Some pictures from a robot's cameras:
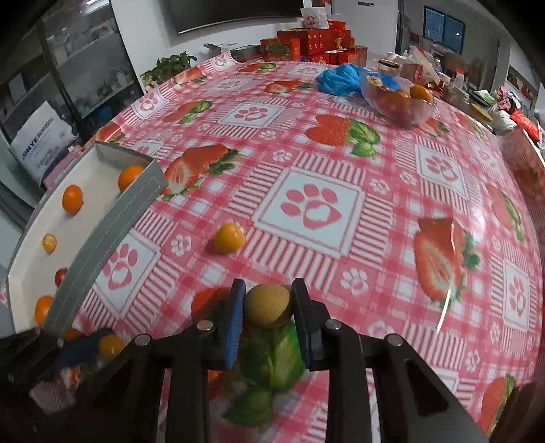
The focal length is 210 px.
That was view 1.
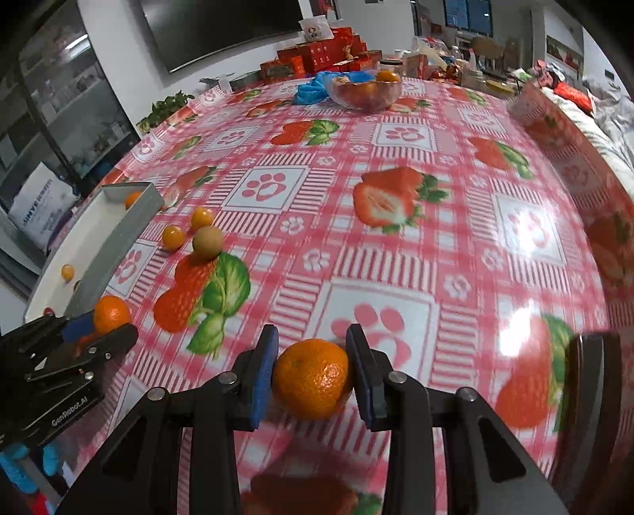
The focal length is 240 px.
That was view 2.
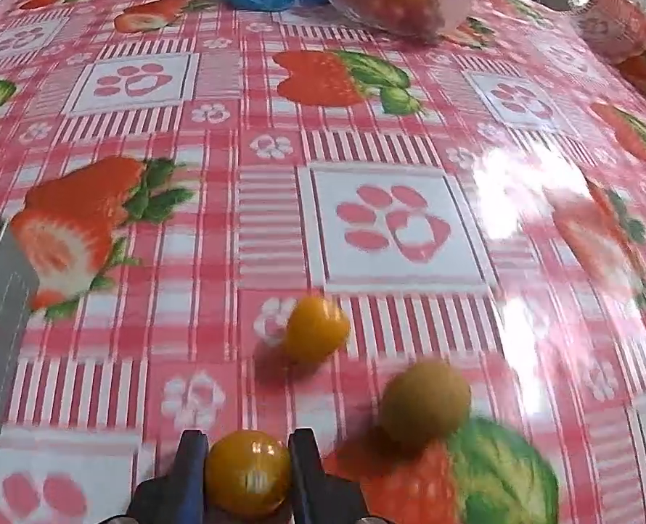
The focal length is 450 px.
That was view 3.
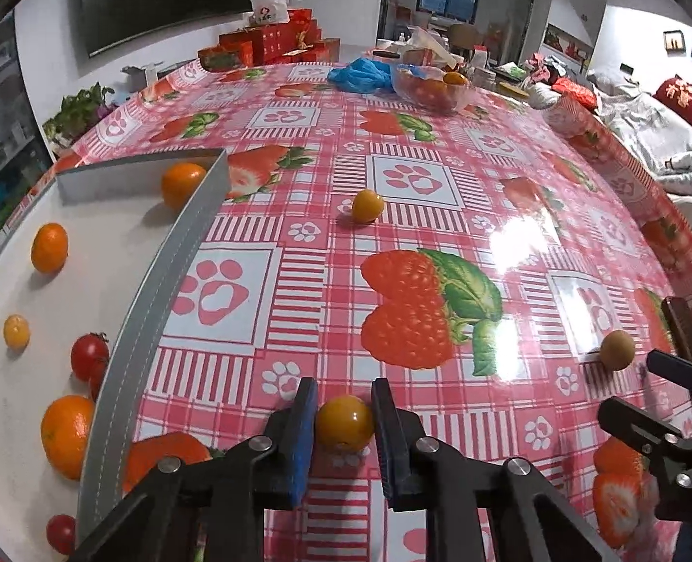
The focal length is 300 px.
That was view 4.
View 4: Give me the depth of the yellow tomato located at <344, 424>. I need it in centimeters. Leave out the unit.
10.0

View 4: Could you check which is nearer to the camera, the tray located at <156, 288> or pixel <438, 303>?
tray located at <156, 288>

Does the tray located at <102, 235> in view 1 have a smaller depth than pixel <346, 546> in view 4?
no

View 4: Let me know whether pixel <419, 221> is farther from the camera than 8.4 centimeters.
yes

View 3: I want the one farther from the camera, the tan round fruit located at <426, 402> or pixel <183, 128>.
pixel <183, 128>

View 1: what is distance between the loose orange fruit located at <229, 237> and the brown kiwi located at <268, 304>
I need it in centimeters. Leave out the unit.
5.5

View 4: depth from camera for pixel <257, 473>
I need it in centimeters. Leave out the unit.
6.4

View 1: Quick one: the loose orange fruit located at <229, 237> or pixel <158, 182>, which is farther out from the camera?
pixel <158, 182>

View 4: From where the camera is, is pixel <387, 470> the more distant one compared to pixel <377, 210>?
no

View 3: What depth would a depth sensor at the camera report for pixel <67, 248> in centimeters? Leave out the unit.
15.9

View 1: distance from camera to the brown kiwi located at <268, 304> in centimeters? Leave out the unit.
10.3

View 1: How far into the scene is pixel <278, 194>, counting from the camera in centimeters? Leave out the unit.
17.3

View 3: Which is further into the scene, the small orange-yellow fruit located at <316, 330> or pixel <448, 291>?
pixel <448, 291>

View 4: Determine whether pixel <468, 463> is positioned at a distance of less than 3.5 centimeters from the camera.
no

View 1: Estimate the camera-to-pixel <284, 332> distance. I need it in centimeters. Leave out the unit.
11.7

